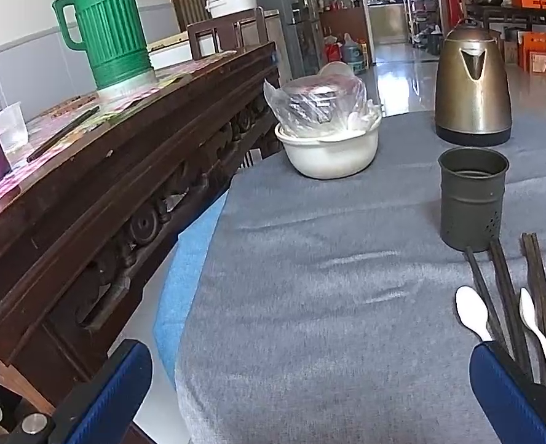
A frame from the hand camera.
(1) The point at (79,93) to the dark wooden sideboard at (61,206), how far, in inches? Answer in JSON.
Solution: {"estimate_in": 58.3}
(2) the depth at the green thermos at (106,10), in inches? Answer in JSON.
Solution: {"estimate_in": 23.1}
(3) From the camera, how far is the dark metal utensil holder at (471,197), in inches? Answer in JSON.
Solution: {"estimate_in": 14.0}
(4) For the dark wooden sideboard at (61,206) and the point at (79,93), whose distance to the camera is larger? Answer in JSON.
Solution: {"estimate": "point at (79,93)"}
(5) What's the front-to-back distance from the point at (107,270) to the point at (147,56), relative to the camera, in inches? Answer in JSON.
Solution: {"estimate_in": 10.1}
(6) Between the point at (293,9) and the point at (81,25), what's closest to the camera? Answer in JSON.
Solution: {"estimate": "point at (81,25)"}
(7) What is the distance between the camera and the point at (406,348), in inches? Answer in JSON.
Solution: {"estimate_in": 12.3}
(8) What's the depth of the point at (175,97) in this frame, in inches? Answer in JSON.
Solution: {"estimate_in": 22.2}
